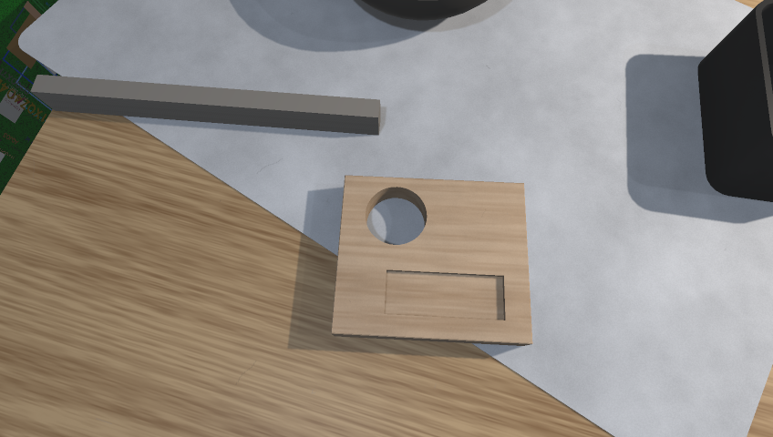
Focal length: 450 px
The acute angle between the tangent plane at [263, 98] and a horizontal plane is 0°.
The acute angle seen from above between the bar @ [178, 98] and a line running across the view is 5°.
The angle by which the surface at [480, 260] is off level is 0°.
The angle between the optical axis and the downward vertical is 19°.
